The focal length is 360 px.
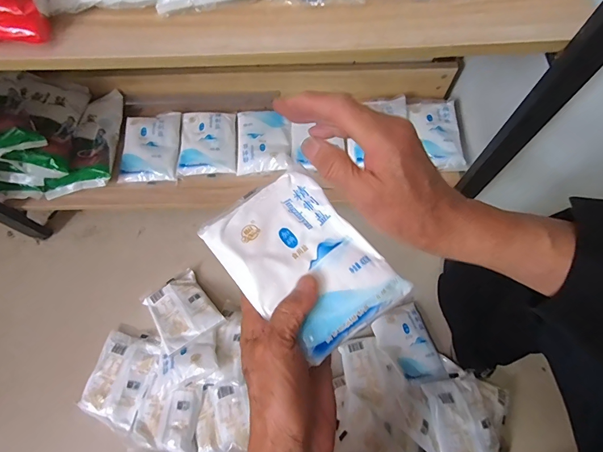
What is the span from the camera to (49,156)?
64.8 centimetres

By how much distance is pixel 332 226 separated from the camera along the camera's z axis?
1.008 feet

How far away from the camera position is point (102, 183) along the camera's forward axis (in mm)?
689

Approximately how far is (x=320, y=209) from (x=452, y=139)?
495 mm

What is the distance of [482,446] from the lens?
23.99 inches

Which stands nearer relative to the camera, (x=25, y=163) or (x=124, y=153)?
(x=25, y=163)

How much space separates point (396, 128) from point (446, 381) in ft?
1.901

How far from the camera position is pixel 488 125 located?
66.7 centimetres

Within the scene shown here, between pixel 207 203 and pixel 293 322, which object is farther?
pixel 207 203

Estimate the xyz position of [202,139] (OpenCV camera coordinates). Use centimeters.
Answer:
(-20.0, -17.4, 73.9)

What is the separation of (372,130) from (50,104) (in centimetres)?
70.4

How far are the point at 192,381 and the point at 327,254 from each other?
0.464m

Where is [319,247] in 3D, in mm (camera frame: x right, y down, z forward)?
(15, 18, 303)

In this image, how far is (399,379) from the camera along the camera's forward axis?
25.61 inches

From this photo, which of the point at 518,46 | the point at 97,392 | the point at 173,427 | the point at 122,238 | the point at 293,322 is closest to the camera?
the point at 293,322

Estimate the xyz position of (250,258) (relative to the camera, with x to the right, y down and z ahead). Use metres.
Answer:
(-0.042, 0.026, 0.296)

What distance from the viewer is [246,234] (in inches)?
12.01

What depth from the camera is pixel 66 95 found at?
702 mm

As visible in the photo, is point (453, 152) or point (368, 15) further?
point (453, 152)

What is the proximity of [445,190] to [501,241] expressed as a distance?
4.9 cm

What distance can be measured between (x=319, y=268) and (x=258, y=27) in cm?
27.5

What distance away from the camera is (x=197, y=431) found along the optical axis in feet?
2.006

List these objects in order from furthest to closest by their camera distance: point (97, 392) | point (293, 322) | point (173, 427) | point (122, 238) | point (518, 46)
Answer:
1. point (122, 238)
2. point (97, 392)
3. point (173, 427)
4. point (518, 46)
5. point (293, 322)
